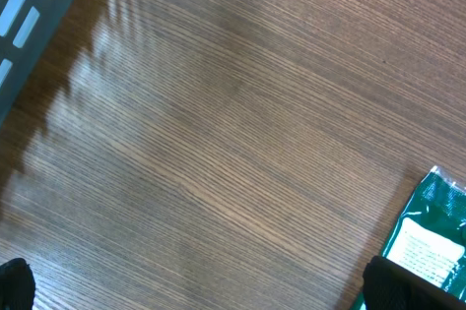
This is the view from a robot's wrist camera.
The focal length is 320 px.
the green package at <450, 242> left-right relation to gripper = right
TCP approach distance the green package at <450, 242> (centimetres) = 12.8
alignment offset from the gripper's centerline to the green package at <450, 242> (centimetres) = right by 19.9, down by 9.5
